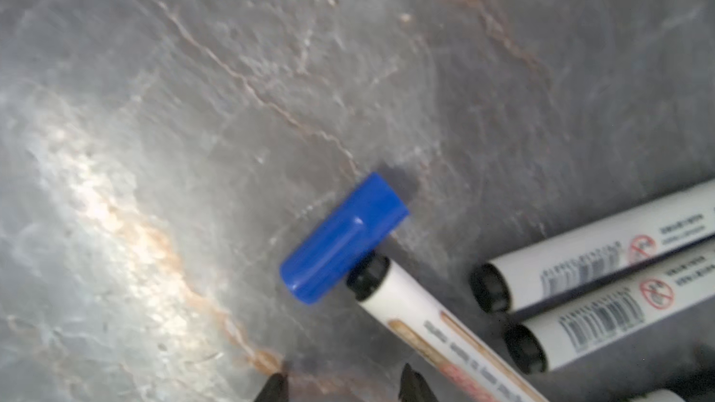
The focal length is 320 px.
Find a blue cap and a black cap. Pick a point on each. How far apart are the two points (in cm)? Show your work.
Blue cap: at (373, 211), depth ≈ 8.1 cm
Black cap: at (488, 285), depth ≈ 9.0 cm
Offset in the image plane ≈ 3.8 cm
Depth offset = 9.0 − 8.1 = 0.9 cm
Total distance = √(offset in the image plane² + depth offset²) = √(3.8² + 0.9²) = 3.9 cm
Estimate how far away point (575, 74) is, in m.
0.09
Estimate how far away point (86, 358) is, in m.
0.09
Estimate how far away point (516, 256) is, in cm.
9.1
